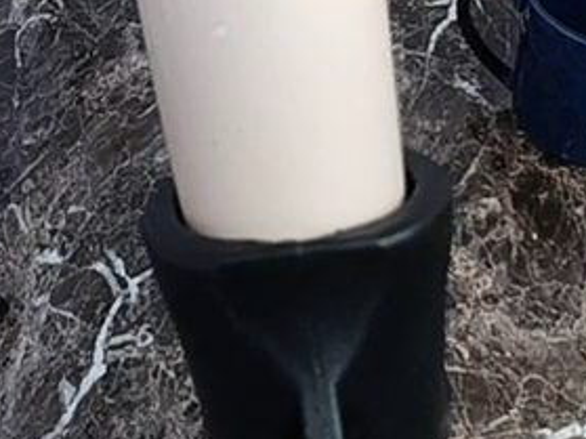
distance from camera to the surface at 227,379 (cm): 8.9
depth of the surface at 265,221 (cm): 8.2
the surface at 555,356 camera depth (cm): 29.4
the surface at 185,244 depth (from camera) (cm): 8.5
